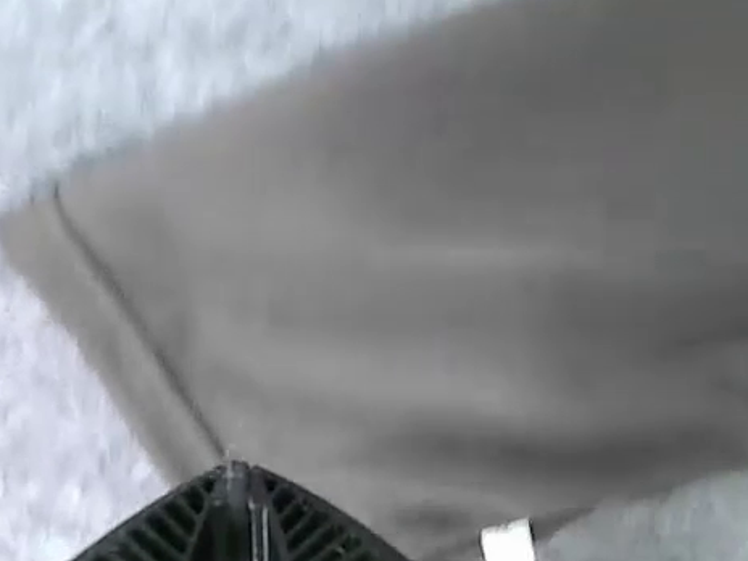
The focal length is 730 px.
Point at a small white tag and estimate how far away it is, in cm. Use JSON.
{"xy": [506, 548], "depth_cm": 23.7}
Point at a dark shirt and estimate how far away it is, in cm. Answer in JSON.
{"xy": [455, 258], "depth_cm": 20.0}
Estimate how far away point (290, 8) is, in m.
0.177
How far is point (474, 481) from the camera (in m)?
0.228
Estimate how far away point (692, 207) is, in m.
0.194
